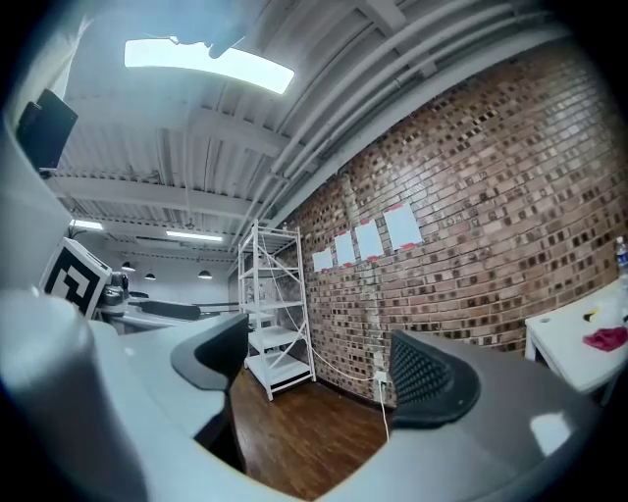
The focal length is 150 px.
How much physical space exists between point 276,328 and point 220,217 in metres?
2.819

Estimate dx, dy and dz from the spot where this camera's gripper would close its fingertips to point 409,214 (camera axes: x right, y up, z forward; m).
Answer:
(0.669, 0.274, 0.808)

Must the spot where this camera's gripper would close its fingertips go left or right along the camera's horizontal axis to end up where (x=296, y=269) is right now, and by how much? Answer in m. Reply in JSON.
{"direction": "left", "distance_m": 0.209}

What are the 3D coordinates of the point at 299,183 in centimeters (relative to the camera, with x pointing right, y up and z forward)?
(-21.9, 96.0, 218.2)

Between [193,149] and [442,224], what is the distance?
2782 mm

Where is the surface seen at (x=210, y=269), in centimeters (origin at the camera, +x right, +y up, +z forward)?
(-380.3, -85.1, 478.7)

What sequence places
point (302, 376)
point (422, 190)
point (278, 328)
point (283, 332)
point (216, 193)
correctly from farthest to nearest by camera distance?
point (216, 193) > point (278, 328) > point (283, 332) > point (302, 376) > point (422, 190)

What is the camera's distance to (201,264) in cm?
461.4

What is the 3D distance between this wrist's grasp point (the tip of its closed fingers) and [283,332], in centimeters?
211.1

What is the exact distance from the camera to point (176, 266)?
4.023 metres

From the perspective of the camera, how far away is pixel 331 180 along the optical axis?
161.1 cm

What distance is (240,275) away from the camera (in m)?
2.199

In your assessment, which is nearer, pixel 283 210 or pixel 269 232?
pixel 269 232

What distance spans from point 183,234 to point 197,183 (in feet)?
3.770

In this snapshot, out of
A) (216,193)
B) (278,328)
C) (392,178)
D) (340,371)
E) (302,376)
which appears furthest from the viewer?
(216,193)

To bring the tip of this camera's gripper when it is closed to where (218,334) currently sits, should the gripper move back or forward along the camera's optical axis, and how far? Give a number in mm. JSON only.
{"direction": "back", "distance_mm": 45}

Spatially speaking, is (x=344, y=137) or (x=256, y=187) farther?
(x=256, y=187)

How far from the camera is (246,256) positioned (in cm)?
456.4

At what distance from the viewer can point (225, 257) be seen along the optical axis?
16.264 feet

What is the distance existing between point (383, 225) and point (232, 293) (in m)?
5.490

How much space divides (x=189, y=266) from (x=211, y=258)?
87.0 centimetres

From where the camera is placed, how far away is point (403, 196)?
953mm

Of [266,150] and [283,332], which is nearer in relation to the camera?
[266,150]

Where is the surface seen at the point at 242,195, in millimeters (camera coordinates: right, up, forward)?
(-1381, 981, 2645)

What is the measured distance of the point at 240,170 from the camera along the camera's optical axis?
2.034 meters

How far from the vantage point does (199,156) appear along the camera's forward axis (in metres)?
1.605

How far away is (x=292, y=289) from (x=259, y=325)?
2.576ft
